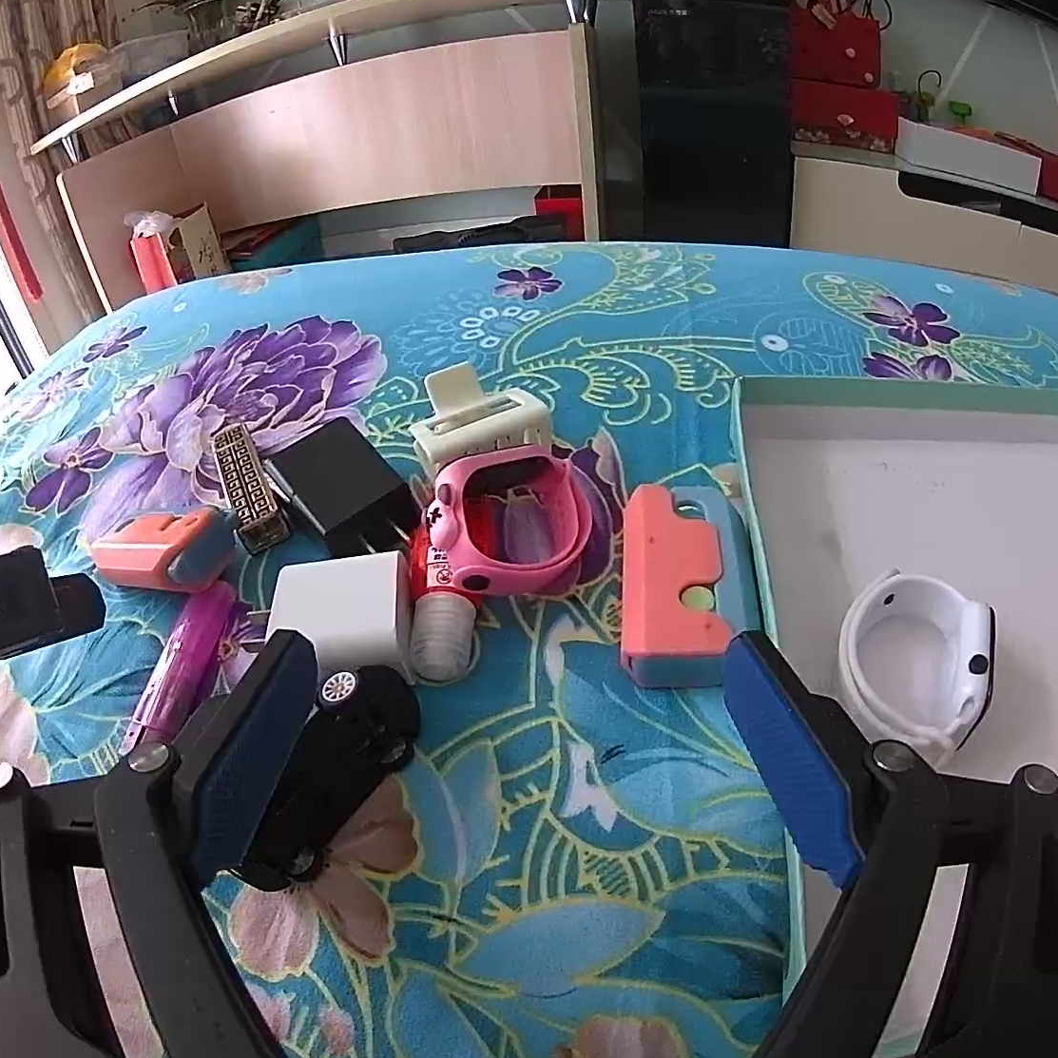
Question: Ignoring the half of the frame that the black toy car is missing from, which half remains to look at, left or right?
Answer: left

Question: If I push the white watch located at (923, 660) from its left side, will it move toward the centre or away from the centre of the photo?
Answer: away from the centre

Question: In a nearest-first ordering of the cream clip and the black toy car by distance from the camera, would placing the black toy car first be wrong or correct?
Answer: correct

